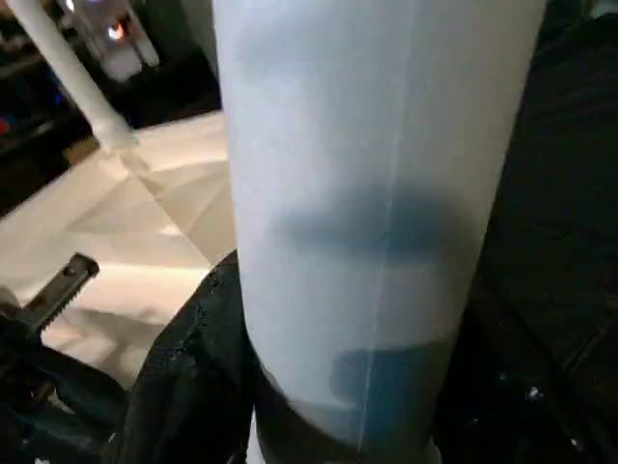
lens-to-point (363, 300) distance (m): 0.055
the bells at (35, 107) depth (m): no bells in this image
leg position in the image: (378, 193)
